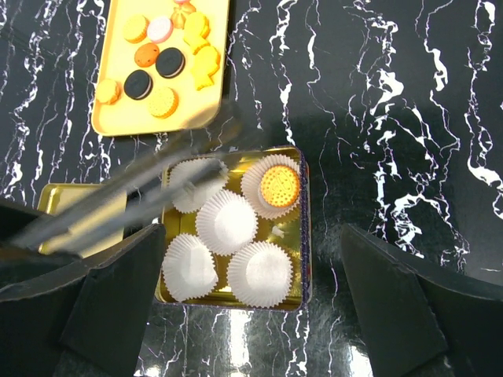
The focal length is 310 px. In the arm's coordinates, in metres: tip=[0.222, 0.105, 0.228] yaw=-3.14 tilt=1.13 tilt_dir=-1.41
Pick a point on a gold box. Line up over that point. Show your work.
Gold box: at (305, 236)
Spot straight below the gripper: (317, 251)
Gap right in the image ≈ -0.005 m
Gap up in the image ≈ 0.013 m
Image right, in the arm's axes = (cos(yaw), sin(yaw)) = (cos(-3.14), sin(-3.14)) = (-1.000, -0.002)
Image up, in the arm's axes = (-sin(yaw), cos(yaw)) = (0.002, -1.000)
Move = gap right × image right + gap up × image up = -0.005 × (-1.000, -0.002) + 0.013 × (0.002, -1.000) = (0.005, -0.013) m
Goal = tip + move = (0.222, 0.105) + (0.005, -0.013) = (0.227, 0.092) m
Distance to move = √(0.005² + (-0.013)²) = 0.014 m
Lined up before the move (within 0.02 m)? 0.014 < 0.02, so yes
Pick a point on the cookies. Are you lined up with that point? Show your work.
Cookies: at (161, 67)
Spot straight below the gripper: (317, 251)
Gap right in the image ≈ -0.213 m
Gap up in the image ≈ 0.273 m
Image right, in the arm's axes = (cos(yaw), sin(yaw)) = (cos(-3.14), sin(-3.14)) = (-1.000, -0.002)
Image up, in the arm's axes = (-sin(yaw), cos(yaw)) = (0.002, -1.000)
Move = gap right × image right + gap up × image up = -0.213 × (-1.000, -0.002) + 0.273 × (0.002, -1.000) = (0.214, -0.273) m
Goal = tip + move = (0.222, 0.105) + (0.214, -0.273) = (0.436, -0.168) m
Distance to move = √(0.214² + (-0.273)²) = 0.347 m
Lined up (within 0.02 m)? 0.347 ≥ 0.02, so no
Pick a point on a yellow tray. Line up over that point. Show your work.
Yellow tray: at (157, 122)
Spot straight below the gripper: (317, 251)
Gap right in the image ≈ -0.220 m
Gap up in the image ≈ 0.189 m
Image right, in the arm's axes = (cos(yaw), sin(yaw)) = (cos(-3.14), sin(-3.14)) = (-1.000, -0.002)
Image up, in the arm's axes = (-sin(yaw), cos(yaw)) = (0.002, -1.000)
Move = gap right × image right + gap up × image up = -0.220 × (-1.000, -0.002) + 0.189 × (0.002, -1.000) = (0.220, -0.189) m
Goal = tip + move = (0.222, 0.105) + (0.220, -0.189) = (0.442, -0.084) m
Distance to move = √(0.220² + (-0.189)²) = 0.290 m
Lined up before the move (within 0.02 m)? 0.290 ≥ 0.02, so no
